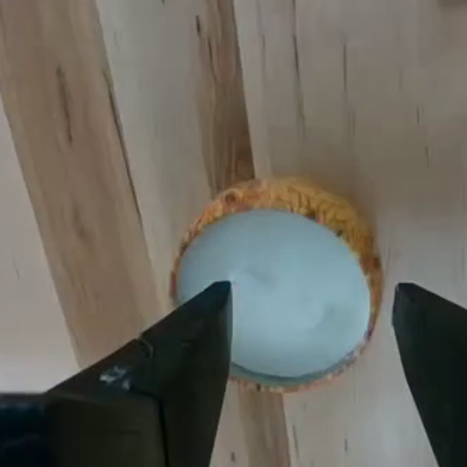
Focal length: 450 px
Q1. Teleop check — nudging the hand 1 inch forward, would it still be short of the small orange patterned candle cup at 278,280? Answer yes or no.
A1. No

